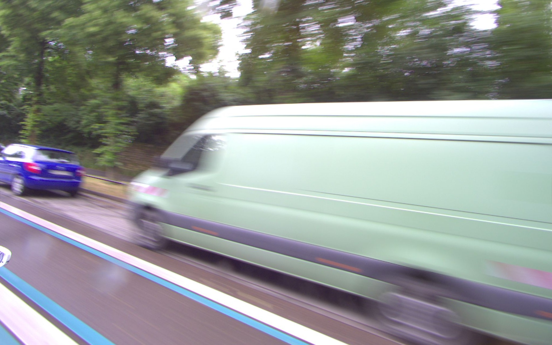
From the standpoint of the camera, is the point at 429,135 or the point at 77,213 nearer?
the point at 429,135

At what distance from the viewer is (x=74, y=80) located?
18.9m

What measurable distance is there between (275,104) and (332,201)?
163 centimetres

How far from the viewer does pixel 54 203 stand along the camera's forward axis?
26.2 feet

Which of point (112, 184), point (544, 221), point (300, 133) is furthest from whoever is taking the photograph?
point (112, 184)

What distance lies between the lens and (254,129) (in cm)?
419

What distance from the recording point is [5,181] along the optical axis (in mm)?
8747

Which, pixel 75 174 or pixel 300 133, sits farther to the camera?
pixel 75 174

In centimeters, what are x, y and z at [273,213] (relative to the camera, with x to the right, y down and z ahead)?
(-5, 43, 378)

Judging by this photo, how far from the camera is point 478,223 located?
2.77 m

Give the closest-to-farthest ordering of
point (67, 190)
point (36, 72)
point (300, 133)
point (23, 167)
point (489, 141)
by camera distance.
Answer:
point (489, 141), point (300, 133), point (23, 167), point (67, 190), point (36, 72)

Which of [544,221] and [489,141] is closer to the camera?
[544,221]

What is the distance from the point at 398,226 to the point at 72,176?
9855 mm

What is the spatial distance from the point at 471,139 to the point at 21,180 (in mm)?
10867

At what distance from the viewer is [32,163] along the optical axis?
27.2 feet

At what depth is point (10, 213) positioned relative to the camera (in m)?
6.26

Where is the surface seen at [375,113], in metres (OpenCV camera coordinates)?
(1.18, -0.77, 3.43)

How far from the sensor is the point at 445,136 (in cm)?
301

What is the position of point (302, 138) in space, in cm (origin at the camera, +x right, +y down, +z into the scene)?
(34, -55, 382)

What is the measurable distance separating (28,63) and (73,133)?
9.84 meters

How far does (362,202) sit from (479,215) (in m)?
1.13

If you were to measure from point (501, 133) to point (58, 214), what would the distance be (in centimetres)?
858

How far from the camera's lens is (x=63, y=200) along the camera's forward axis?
346 inches
